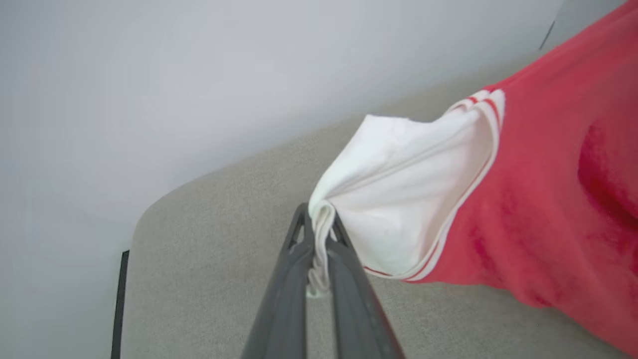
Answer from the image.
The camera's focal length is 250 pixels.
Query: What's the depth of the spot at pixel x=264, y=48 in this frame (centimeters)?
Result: 41.4 cm
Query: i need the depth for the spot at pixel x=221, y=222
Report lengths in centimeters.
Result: 37.0 cm
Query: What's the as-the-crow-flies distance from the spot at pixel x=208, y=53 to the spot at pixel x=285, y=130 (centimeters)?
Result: 21.1 cm
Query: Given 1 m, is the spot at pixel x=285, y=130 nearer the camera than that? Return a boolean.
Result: true
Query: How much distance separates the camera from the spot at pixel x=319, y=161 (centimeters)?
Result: 38.6 cm
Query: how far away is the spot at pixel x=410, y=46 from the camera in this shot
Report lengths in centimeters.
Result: 47.1 cm
